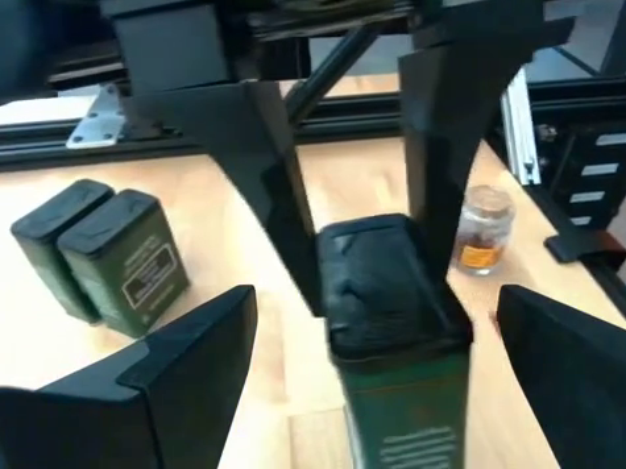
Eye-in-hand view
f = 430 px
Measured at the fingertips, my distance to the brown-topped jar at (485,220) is 8.1in.
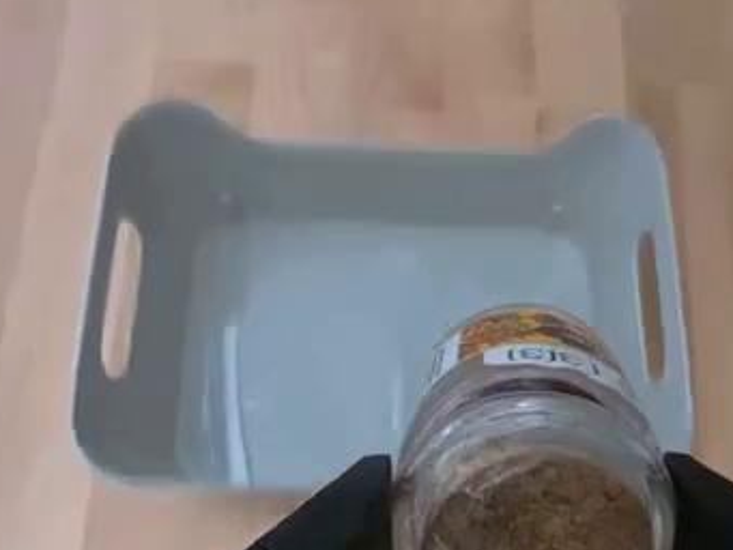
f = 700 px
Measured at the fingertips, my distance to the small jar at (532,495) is 0.9in.
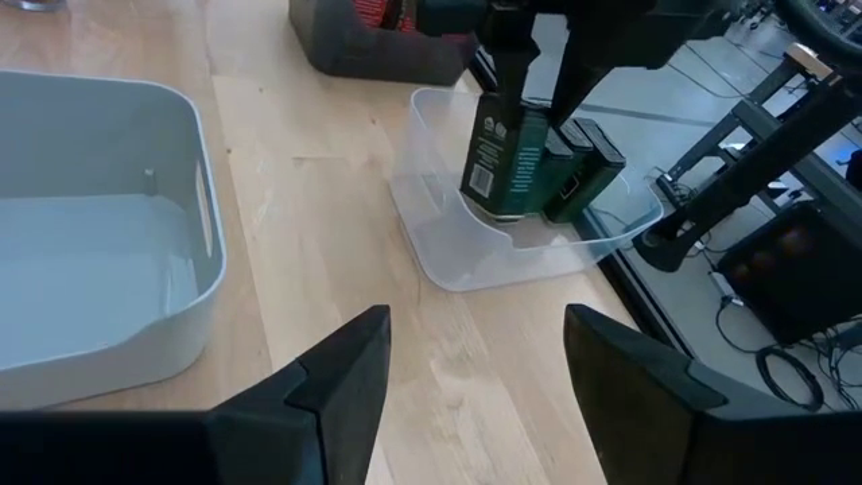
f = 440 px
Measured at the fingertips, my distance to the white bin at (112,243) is 9.5in.
